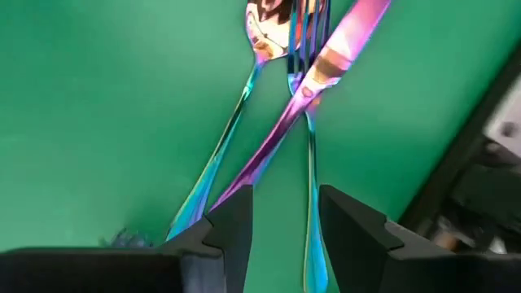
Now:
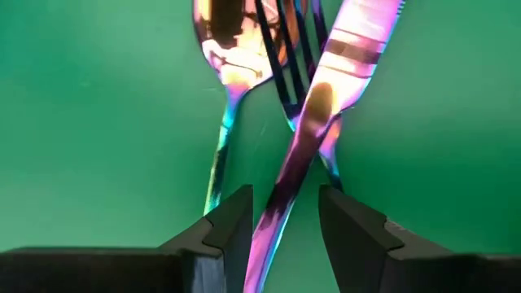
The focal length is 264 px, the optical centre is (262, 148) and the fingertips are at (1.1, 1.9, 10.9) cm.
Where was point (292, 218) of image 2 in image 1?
[271, 166]
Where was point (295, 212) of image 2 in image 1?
[275, 163]
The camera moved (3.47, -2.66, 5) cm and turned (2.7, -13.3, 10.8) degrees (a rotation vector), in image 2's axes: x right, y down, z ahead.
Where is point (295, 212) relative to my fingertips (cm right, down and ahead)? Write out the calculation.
In image 1: (275, 163)
Lens distortion: small
Without the rotation = (275, 163) rotated by (-2.7, 13.3, -10.8) degrees = (342, 168)
Parallax in x = 342 - 295 = 47 px
Pixels from centre = 342 - 262 = 80 px
Depth = (focal length * move right - pixels from centre * move ahead) / parallax = (264 * 3.47 - 80 * 5) / 47 = (916.08 - 400) / 47 = 516.08 / 47 = 11.0 cm
Right of the camera = (x - centre x) * depth / focal length = (295 - 262) * 11.0 / 264 = 1.4 cm
Down from the camera = (y - centre y) * depth / focal length = (212 - 148) * 11.0 / 264 = 2.7 cm
From the fingertips = (right, down, depth) - fingertips = (1.4, 2.7, 11.0) - (1.1, 1.9, 10.9) = (0.3, 0.8, 0.1) cm
Would the fingertips close on that exact spot? yes
